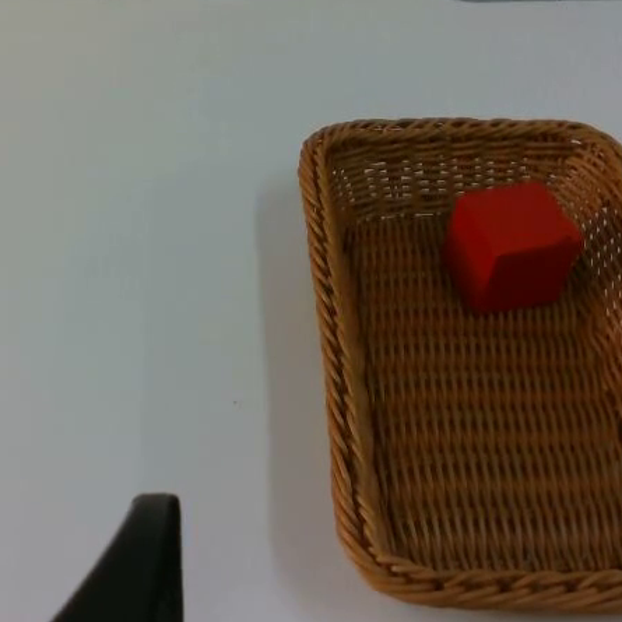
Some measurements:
how far apart the cube at pixel (509, 245) and the basket at pixel (324, 316)
Answer in millimetres. Reply in plain English.
Answer:
It's about 108 mm.
How wide is the cube from the gripper's point of view? Answer in millimetres. Reply in plain English.
Answer:
74 mm or so.
In this picture, how far from the camera is the cube? Answer in millimetres. Reply in plain English.
Answer:
Depth: 451 mm.
